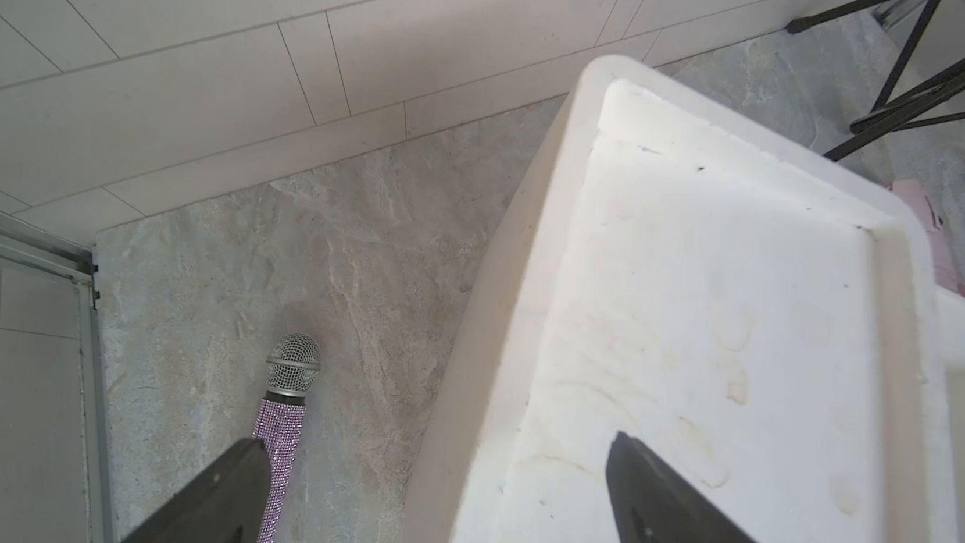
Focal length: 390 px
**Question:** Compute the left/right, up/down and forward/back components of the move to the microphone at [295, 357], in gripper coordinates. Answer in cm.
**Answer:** 12.9 left, then 16.4 down, then 20.0 forward

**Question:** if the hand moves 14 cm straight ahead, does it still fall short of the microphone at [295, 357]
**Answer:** Yes

